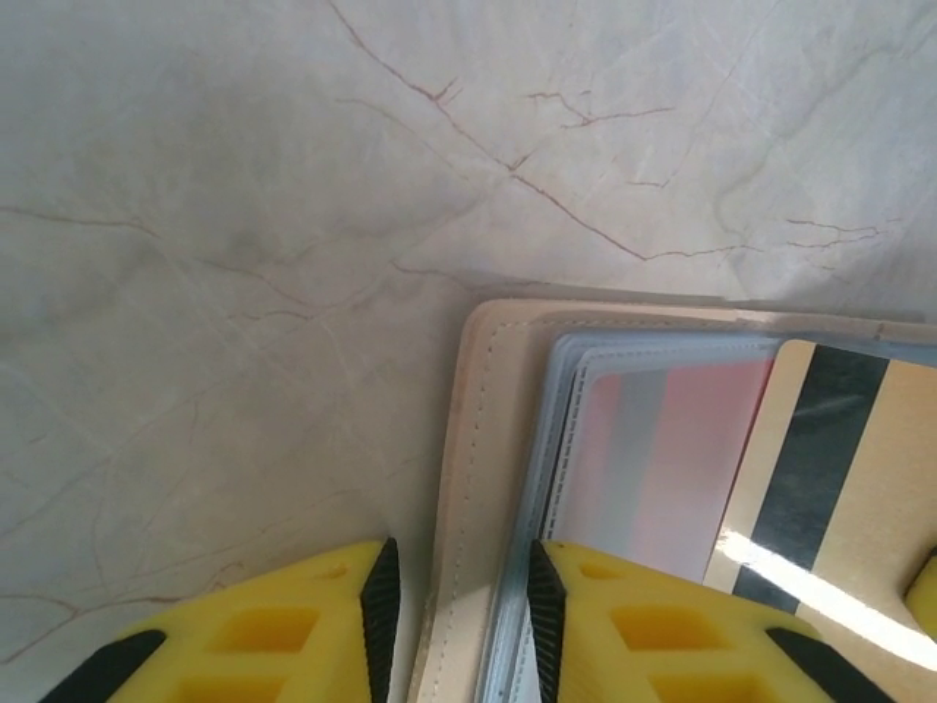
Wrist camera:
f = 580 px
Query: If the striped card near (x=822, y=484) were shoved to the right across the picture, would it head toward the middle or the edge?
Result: the edge
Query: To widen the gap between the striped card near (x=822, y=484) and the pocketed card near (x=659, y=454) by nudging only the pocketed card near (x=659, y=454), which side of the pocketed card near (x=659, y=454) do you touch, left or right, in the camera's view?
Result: right
